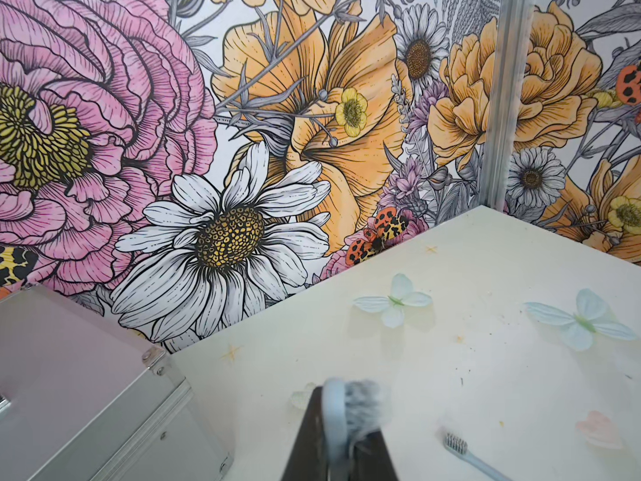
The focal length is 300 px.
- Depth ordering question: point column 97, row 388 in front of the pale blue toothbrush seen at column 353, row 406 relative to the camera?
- no
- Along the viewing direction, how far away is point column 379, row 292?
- 0.480m
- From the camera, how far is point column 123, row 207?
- 0.371m
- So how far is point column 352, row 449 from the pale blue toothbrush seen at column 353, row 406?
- 0.013m
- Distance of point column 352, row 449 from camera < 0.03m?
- no
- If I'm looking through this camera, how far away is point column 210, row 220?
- 0.420m
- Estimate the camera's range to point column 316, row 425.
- 0.076m
